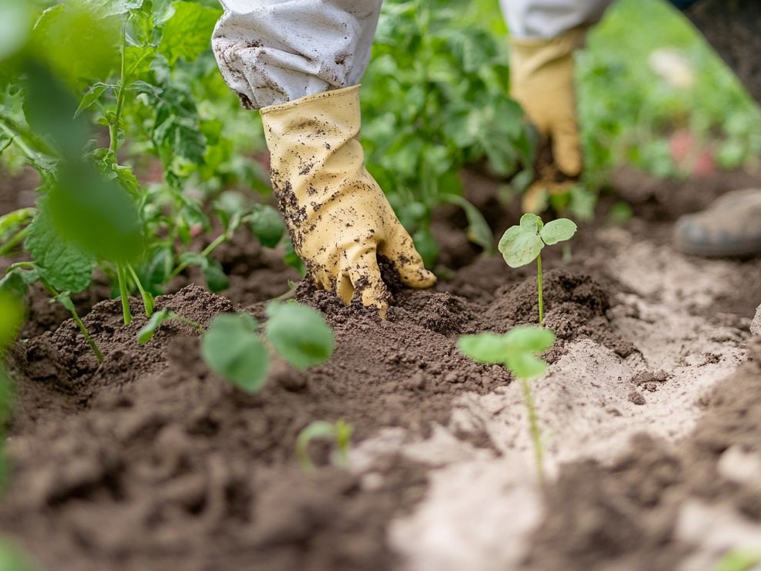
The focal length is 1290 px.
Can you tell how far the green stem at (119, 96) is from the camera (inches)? ~45.1 in
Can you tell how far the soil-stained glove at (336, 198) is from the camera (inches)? ~48.1 in
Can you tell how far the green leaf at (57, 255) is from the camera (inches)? ~44.0 in
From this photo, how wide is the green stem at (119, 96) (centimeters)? ~0.5 cm
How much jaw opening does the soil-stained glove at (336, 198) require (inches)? ~3.6 in
